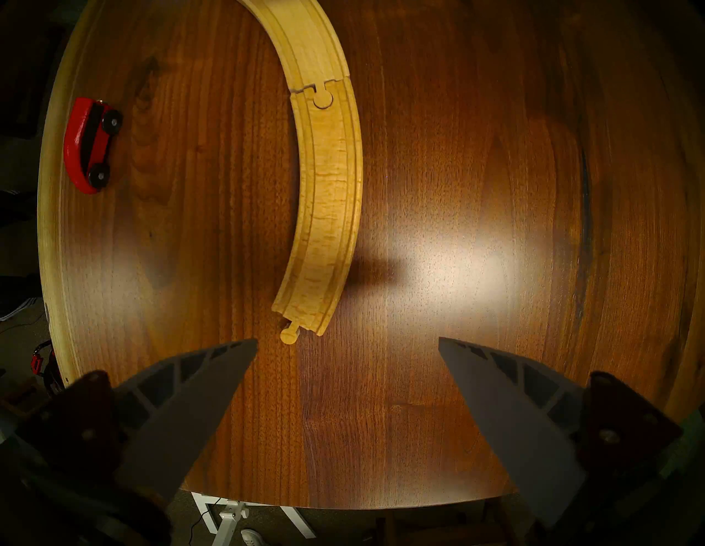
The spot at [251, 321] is 0.000 meters above the work surface.
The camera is 0.184 meters above the work surface.
